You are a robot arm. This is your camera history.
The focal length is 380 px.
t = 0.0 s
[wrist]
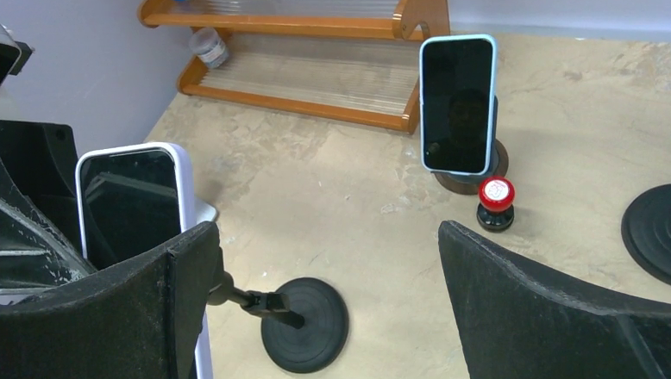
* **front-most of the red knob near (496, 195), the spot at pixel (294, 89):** red knob near (496, 195)
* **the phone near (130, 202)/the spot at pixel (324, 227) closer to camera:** phone near (130, 202)
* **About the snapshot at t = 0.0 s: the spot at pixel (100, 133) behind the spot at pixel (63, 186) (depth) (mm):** 443
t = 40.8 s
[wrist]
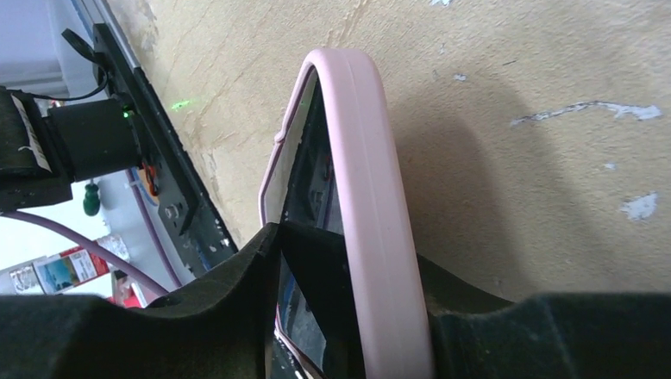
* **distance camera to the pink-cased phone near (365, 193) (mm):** 70
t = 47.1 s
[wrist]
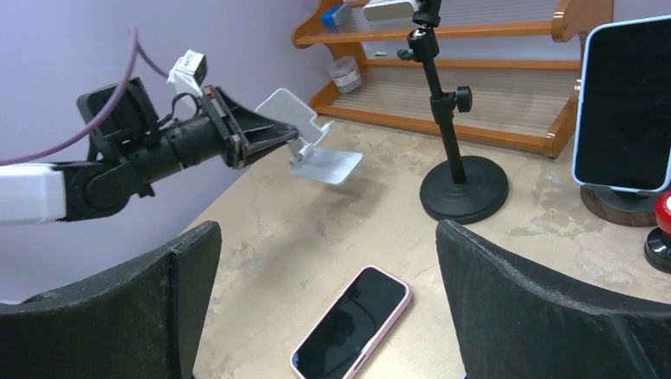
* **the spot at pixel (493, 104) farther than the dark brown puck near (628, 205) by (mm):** 209
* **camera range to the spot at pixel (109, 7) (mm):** 576
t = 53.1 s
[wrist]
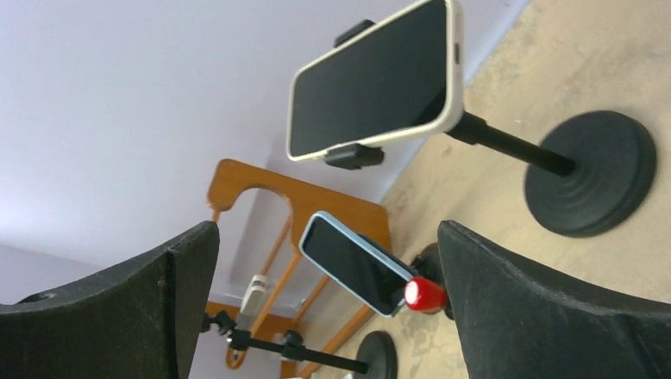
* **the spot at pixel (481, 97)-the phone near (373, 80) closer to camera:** phone near (373, 80)
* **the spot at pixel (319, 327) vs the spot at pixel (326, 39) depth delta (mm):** 308
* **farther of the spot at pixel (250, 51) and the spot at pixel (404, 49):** spot at pixel (250, 51)
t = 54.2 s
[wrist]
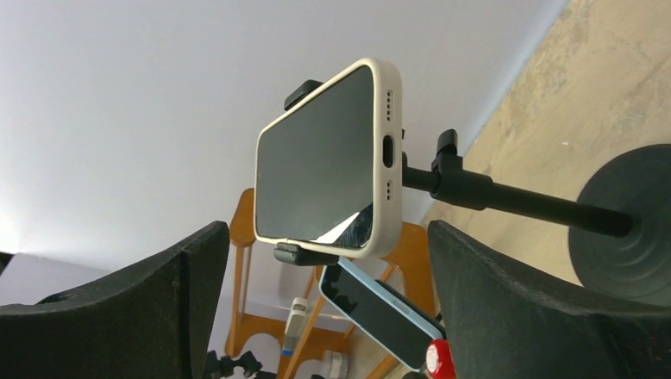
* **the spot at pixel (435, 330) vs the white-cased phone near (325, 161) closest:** white-cased phone near (325, 161)
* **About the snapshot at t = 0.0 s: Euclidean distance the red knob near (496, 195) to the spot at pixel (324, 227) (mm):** 230
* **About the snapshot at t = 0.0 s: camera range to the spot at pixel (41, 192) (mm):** 246
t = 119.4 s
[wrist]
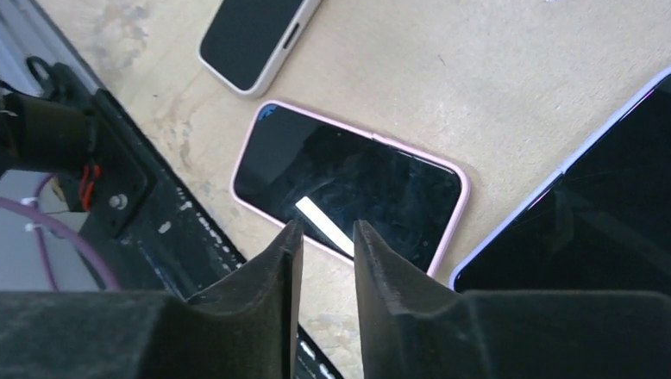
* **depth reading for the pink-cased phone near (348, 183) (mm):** 225
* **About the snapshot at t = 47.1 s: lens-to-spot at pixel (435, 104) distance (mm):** 409
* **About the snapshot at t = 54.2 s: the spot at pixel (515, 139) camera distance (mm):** 425
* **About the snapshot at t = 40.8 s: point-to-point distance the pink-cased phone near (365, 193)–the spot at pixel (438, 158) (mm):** 59
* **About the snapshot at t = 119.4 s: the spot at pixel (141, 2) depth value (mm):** 340
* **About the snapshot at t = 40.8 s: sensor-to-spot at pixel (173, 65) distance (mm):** 259
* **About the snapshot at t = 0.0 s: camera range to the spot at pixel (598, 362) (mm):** 62
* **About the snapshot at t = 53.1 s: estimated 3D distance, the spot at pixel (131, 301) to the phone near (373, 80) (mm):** 180
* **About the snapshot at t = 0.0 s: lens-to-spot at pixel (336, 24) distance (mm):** 466
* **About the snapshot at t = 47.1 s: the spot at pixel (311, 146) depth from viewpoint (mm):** 548
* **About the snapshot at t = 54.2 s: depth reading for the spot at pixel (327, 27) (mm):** 452
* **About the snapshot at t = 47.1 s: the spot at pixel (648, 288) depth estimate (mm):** 333
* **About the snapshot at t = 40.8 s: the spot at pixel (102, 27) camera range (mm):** 333
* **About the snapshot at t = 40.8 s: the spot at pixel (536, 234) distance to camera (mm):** 105
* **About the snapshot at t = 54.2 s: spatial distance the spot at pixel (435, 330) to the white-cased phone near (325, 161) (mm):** 286
